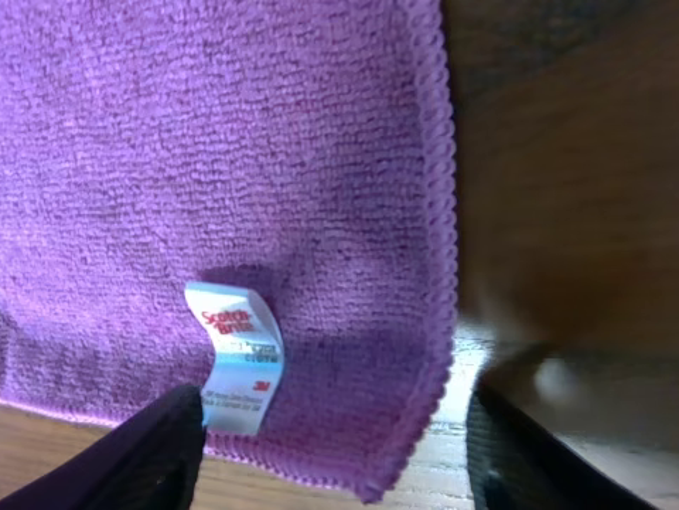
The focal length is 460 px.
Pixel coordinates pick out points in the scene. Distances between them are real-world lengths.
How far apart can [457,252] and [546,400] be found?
34 millimetres

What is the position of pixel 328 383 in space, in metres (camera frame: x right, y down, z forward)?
(-0.002, 0.028, 0.099)

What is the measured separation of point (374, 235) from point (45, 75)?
84mm

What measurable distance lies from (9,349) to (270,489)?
0.092 m

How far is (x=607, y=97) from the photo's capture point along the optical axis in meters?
0.067

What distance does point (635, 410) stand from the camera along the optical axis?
83mm

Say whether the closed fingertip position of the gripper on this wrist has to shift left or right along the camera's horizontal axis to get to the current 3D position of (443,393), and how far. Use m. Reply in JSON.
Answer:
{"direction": "right", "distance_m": 0.022}

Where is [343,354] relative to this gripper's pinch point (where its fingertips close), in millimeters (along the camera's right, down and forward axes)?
(2, -13, 1)

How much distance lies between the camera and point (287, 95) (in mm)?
83

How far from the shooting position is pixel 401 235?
0.084 m

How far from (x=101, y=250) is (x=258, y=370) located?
50 millimetres

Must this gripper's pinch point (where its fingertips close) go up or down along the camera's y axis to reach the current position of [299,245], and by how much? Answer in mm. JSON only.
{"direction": "up", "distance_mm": 36}

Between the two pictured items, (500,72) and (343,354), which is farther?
(343,354)

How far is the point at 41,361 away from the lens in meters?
0.136

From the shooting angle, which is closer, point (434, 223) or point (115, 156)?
point (434, 223)

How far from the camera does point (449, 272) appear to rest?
0.272 ft

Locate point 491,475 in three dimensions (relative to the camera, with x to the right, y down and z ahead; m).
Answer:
(0.027, 0.039, 0.082)

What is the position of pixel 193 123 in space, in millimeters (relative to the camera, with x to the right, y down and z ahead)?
(-30, -27, 92)

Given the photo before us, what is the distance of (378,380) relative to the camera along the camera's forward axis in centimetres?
9.4

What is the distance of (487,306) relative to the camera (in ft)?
0.281

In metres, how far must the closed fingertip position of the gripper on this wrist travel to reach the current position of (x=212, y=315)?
0.036

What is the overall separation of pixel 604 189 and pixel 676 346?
30mm

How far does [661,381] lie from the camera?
7.9 cm
